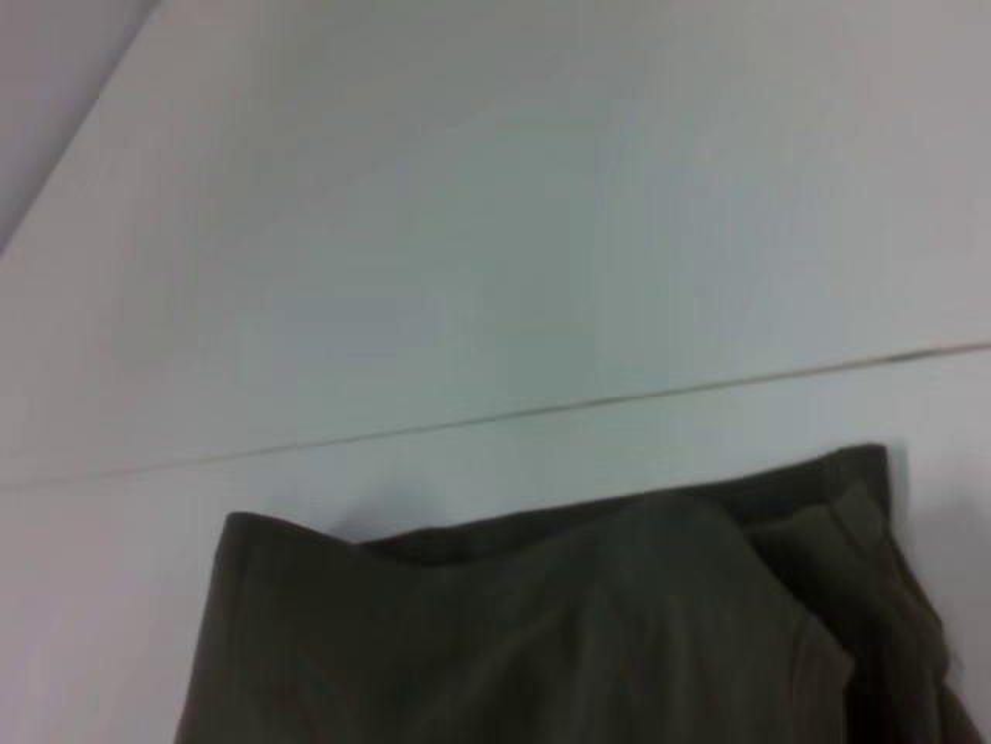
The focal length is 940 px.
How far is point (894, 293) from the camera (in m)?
0.322
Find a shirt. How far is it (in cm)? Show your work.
Location: (544, 634)
Opposite edges: (208, 594), (923, 594)
Span in the image = 923 - 208 = 715 px
Physical span ≈ 22.4 cm
Depth = focal length · physical span / span in the image = 940 · 22.4 / 715 = 29.4 cm
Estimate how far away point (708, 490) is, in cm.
30.8
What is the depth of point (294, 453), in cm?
43.4
